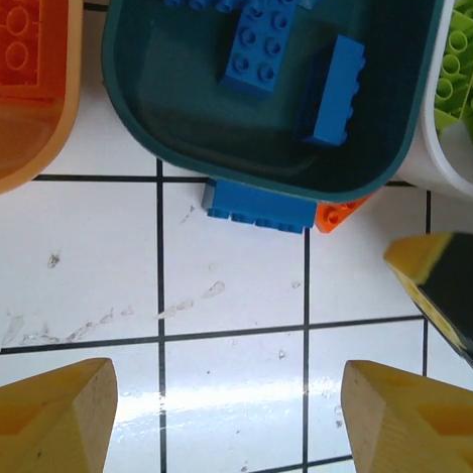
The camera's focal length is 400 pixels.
Seen from the wrist camera, should the robot steer its gripper right or left to approach the blue brick at (333, 85)? Right
Measuring the gap starting at the gripper and ending at the blue brick at (333, 85), which direction would the ruler point, from the camera's view, right or left? Right
